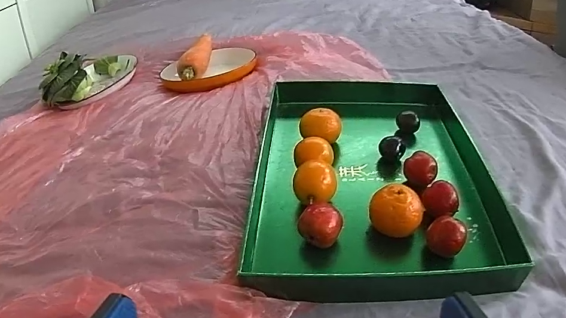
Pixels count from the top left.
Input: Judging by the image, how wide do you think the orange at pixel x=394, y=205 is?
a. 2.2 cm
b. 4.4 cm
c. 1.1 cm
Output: b
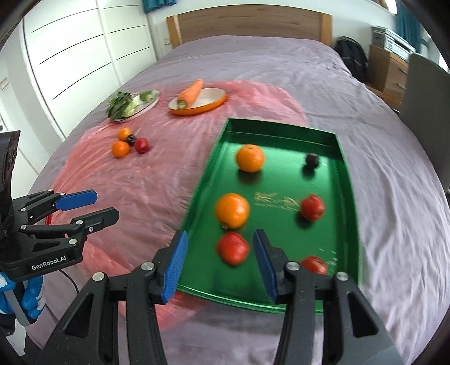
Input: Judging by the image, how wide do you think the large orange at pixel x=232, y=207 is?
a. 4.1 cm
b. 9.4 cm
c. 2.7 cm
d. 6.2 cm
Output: a
